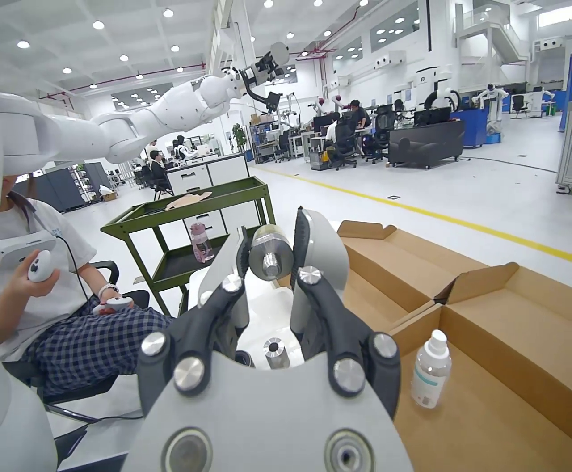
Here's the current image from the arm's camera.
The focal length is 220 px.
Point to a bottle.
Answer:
(429,368)
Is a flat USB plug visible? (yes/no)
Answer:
No.
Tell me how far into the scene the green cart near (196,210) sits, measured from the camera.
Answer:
Approx. 0.932 metres.
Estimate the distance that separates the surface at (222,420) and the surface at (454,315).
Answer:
Approx. 0.413 metres.
